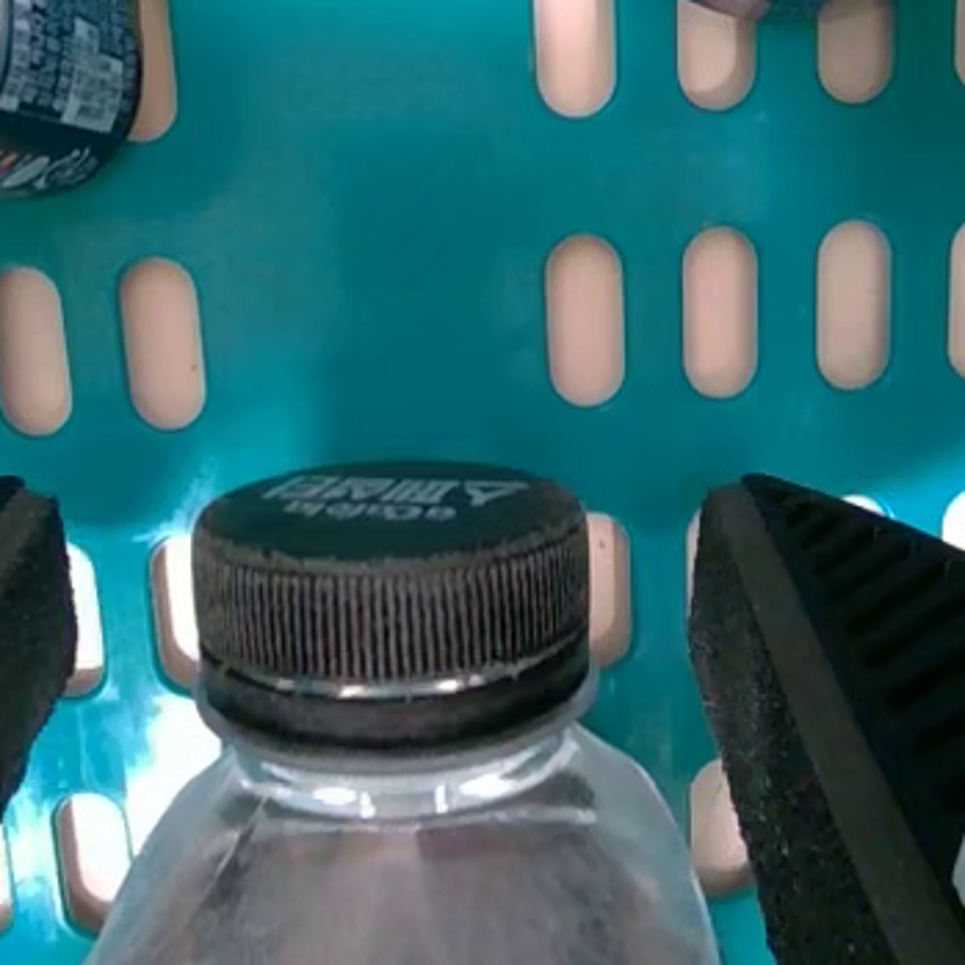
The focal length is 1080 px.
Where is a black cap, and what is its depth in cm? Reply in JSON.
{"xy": [391, 606], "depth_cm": 9.1}
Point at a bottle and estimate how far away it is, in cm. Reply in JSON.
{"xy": [416, 886], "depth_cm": 9.6}
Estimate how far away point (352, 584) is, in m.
0.091
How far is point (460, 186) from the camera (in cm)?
14.1
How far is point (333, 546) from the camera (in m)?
0.096
